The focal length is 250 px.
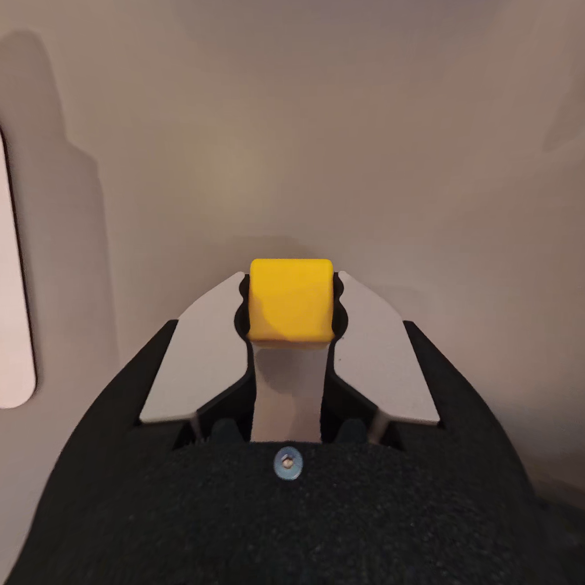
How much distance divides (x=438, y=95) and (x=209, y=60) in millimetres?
142

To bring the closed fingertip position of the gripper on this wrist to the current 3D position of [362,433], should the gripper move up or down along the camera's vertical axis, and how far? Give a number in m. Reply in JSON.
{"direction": "down", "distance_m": 0.042}

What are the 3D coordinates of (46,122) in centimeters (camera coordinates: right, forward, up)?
(-16.1, 16.1, 11.2)

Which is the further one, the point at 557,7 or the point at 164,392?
the point at 557,7

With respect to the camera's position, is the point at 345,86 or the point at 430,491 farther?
the point at 345,86

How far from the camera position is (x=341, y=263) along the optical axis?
17.3cm

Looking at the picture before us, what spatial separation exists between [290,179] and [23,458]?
0.323 m

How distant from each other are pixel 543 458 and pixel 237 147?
330mm

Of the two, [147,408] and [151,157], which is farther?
[151,157]

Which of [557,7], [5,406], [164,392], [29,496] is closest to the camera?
[164,392]

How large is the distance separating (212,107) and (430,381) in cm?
19.0

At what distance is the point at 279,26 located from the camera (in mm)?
147

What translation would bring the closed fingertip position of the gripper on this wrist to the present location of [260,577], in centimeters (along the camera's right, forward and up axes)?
(-0.4, -10.7, -5.2)

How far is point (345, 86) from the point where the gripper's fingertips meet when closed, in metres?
0.123

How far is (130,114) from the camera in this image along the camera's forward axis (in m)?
0.159

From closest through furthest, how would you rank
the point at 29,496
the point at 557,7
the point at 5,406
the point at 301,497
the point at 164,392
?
the point at 301,497 → the point at 164,392 → the point at 557,7 → the point at 5,406 → the point at 29,496

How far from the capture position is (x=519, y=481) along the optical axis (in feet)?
0.164

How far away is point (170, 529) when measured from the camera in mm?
41

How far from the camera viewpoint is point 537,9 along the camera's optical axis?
140 millimetres

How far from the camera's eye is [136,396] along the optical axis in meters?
0.065

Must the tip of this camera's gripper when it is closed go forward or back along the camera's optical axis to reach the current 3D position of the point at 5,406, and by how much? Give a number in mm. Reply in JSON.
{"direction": "forward", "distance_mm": 55}

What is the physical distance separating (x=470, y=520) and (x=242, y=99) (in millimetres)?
206

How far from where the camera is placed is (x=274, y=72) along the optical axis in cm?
15.1

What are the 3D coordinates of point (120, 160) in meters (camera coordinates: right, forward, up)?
(-0.115, 0.164, 0.088)

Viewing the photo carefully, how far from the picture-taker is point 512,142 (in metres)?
0.154

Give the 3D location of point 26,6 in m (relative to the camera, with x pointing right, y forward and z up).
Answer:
(-0.161, 0.149, 0.173)

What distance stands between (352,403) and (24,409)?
284 millimetres
